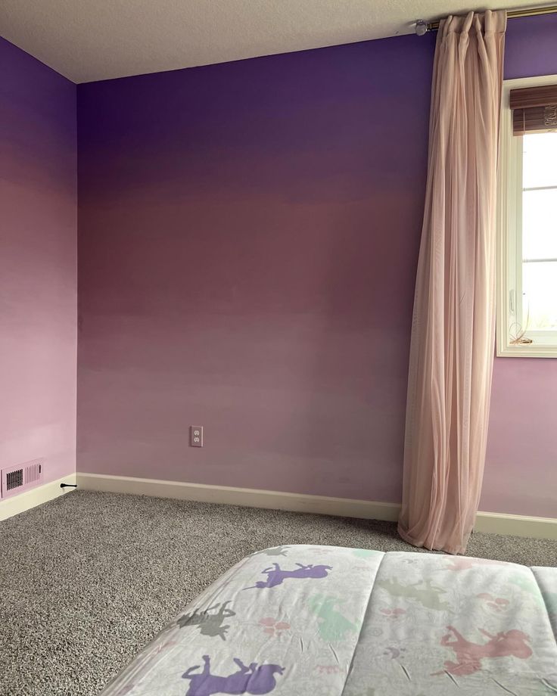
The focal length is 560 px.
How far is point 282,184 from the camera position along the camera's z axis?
9.97 ft

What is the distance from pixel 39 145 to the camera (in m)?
3.11

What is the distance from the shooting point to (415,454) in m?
2.67

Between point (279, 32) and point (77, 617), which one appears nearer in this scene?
point (77, 617)

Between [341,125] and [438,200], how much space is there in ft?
2.39

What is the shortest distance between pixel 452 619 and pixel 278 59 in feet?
9.71

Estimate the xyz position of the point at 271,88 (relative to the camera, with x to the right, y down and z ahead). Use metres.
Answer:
(-0.04, -1.42, 3.05)

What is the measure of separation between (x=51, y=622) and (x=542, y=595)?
156 centimetres

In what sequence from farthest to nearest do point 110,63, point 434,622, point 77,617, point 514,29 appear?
1. point 110,63
2. point 514,29
3. point 77,617
4. point 434,622

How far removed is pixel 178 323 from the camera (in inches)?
128

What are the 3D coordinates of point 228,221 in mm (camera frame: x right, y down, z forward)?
(-283, -712, 3139)

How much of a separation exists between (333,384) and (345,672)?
2.30 meters

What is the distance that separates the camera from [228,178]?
10.3ft

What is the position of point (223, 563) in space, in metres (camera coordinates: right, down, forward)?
(-0.23, 0.90, 2.33)

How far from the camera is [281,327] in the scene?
3061 millimetres

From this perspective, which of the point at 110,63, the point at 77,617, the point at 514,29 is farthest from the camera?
the point at 110,63

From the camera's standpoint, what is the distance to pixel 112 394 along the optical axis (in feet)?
11.1

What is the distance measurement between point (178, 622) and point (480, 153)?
93.3 inches

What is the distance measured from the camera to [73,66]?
10.4ft

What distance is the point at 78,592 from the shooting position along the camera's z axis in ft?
6.68

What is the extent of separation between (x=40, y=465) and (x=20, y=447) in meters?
0.19

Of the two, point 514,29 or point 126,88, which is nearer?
point 514,29

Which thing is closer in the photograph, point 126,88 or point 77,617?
point 77,617
